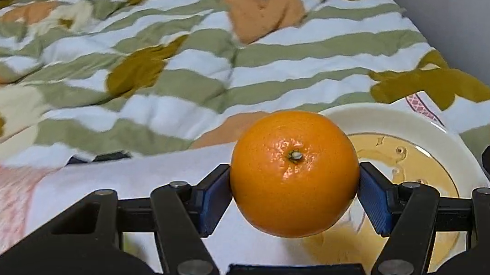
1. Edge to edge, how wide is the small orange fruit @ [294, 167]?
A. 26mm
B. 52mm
B. 52mm
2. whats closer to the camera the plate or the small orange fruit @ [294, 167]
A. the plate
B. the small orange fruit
B. the small orange fruit
